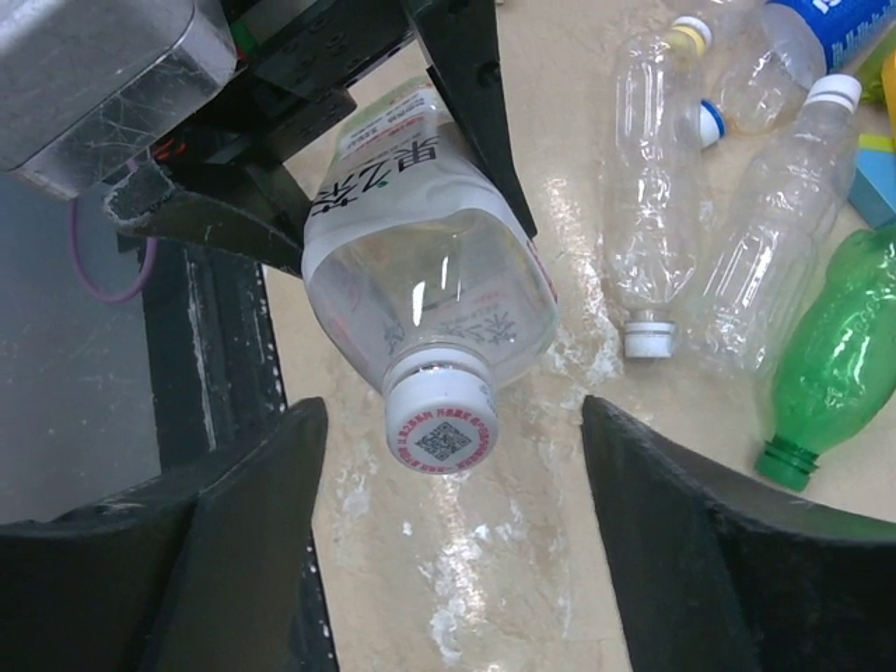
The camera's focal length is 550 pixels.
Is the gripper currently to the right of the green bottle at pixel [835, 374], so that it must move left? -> no
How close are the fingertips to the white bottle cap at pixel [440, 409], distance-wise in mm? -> 13
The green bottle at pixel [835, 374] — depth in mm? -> 307
